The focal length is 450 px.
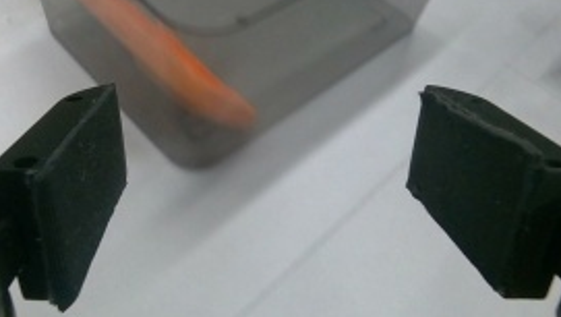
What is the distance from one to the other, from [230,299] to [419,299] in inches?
3.62

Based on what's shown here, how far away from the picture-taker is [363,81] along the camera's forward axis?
0.307 m

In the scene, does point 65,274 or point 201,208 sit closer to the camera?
point 65,274

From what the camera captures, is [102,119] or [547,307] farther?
[547,307]

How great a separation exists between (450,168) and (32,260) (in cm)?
8.6

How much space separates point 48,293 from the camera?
3.08 inches

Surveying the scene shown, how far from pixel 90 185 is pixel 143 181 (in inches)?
5.89

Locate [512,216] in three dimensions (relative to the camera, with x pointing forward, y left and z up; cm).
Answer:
(8.4, -4.1, -1.0)

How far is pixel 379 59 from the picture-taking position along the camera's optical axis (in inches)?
12.73

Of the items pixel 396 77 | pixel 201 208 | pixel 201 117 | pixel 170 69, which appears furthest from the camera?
pixel 396 77

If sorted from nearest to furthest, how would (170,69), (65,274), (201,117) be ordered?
(65,274)
(170,69)
(201,117)

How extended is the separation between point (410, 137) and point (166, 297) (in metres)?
0.174

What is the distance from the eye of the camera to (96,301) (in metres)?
0.193

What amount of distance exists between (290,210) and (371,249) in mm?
46

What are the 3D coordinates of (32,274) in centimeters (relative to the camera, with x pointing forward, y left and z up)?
(7.7, 4.5, -2.1)

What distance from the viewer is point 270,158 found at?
0.257 m

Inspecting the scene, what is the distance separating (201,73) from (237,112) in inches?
1.71

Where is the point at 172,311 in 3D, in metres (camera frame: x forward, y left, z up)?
(0.198, 0.048, -0.069)

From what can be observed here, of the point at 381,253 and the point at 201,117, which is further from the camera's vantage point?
the point at 381,253

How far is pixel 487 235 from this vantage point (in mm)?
90

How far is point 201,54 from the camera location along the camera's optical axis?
6.83 inches

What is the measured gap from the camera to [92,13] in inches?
8.38

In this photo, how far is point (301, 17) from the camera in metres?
0.200
